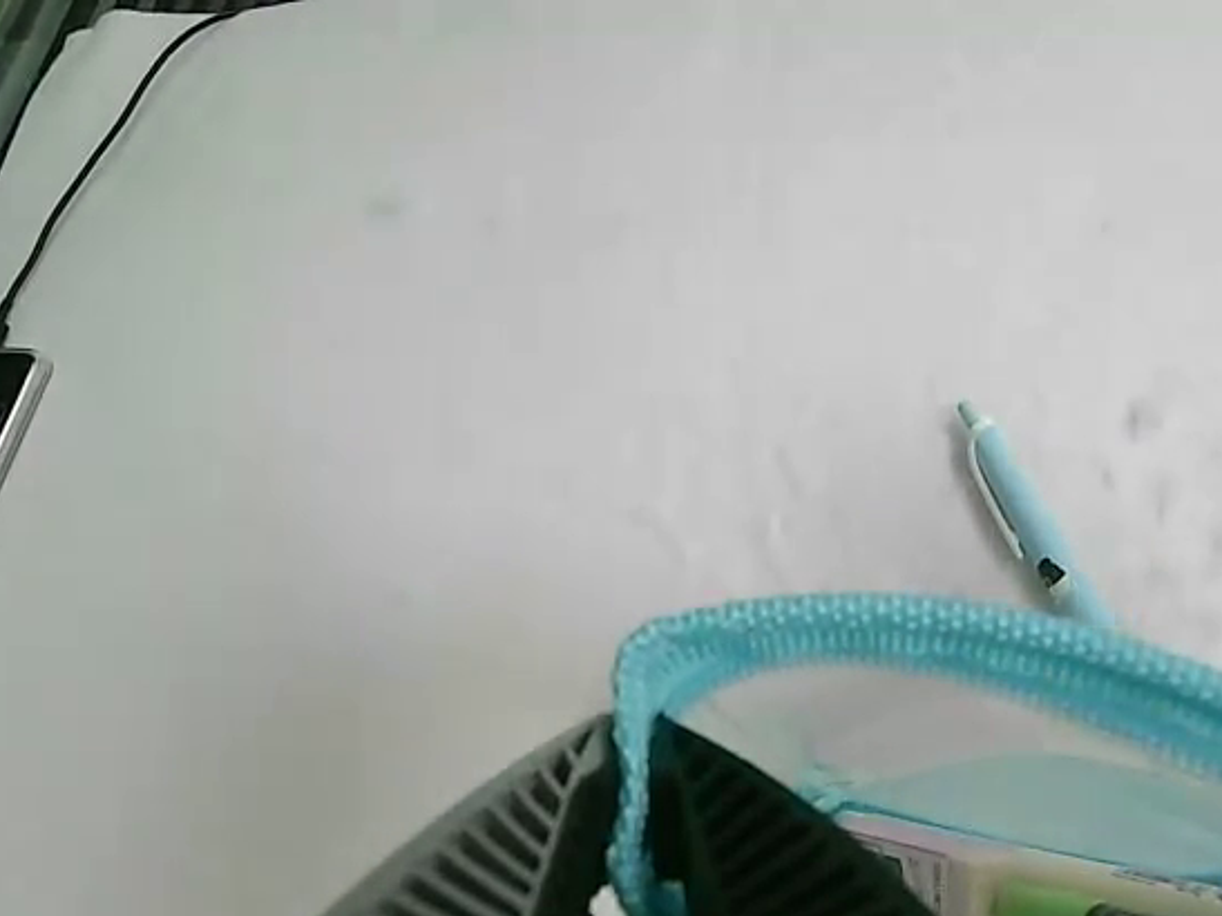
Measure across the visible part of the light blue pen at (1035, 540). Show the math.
Actual size ≈ 6.5 cm
Edge pixels: (959, 413), (1084, 620)
Size in the image = √((1084 − 959)² + (620 − 413)²) = 242 px
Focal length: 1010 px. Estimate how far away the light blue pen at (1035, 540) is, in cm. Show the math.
Depth = focal length × actual size / size in the image = 1010 × 6.5 / 242 = 27.1 cm
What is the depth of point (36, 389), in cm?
33.6
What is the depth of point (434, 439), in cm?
31.1
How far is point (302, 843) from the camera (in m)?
0.296
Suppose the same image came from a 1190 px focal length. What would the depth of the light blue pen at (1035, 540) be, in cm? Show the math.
Depth = focal length × actual size / size in the image = 1190 × 6.5 / 242 = 32.0 cm
